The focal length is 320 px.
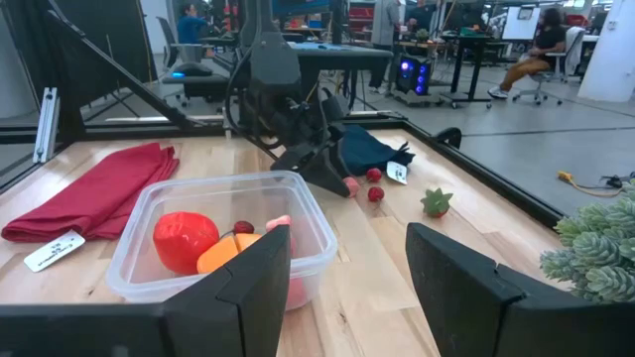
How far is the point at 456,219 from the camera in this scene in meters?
0.429

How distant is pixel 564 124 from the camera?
3771 mm

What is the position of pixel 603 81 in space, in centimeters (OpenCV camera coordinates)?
(373.0, -128.7, 417.1)

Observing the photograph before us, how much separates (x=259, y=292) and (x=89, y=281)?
1.080ft

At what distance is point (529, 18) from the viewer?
378.7 cm

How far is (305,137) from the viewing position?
1.462 feet

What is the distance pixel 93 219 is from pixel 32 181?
220mm

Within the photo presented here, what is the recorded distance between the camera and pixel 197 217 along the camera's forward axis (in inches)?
12.43

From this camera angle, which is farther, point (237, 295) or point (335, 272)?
point (335, 272)

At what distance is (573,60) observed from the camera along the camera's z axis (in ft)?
13.517

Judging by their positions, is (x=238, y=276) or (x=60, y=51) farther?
(x=60, y=51)

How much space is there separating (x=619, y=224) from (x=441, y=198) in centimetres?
20.7

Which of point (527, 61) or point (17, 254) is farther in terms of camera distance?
point (527, 61)

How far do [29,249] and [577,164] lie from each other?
11.469 feet

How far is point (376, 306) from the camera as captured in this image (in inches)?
11.49

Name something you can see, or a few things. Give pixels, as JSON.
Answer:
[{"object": "clear tupperware", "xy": [223, 238]}]

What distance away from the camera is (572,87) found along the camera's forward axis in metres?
5.013

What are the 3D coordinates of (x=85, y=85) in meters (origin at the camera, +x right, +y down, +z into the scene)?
(-0.461, -0.187, 0.630)
